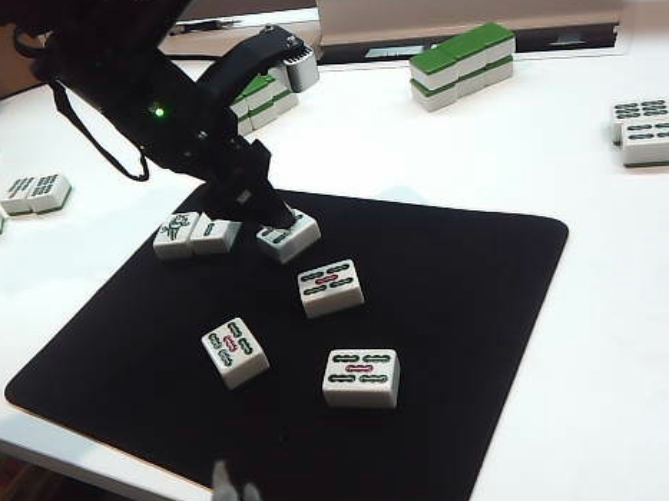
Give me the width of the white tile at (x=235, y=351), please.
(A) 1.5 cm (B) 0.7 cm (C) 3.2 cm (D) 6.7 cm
C
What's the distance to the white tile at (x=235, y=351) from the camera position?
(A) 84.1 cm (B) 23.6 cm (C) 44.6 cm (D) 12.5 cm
C
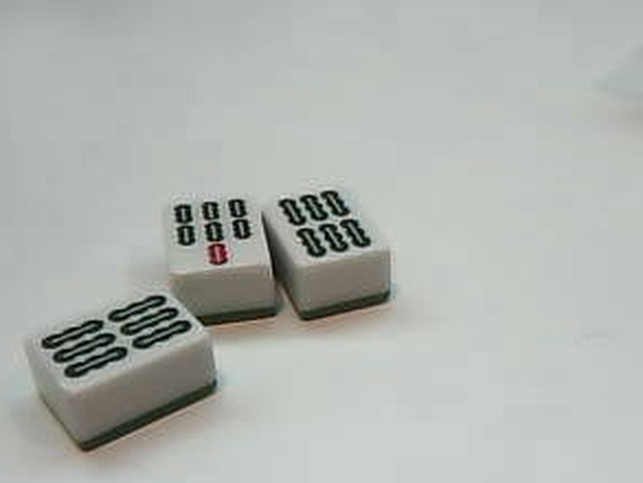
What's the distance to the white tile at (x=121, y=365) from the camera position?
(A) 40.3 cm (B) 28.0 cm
B
